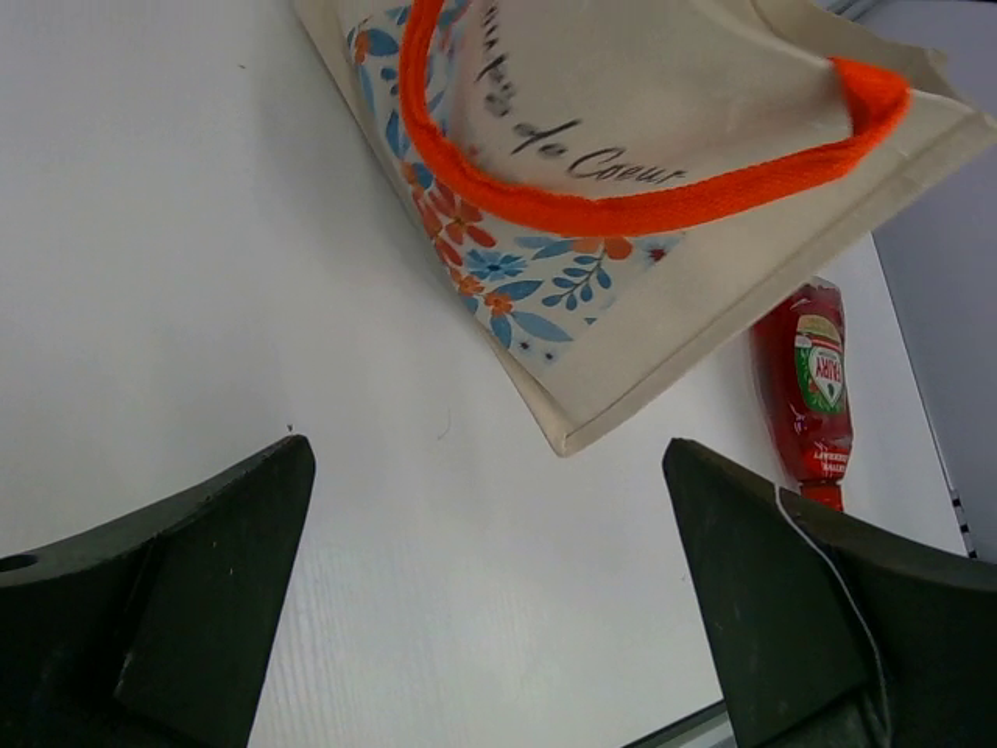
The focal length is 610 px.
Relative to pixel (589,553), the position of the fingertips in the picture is higher.
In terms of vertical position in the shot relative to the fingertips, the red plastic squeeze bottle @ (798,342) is further up.
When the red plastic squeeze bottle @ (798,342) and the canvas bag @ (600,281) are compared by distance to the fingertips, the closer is the canvas bag.
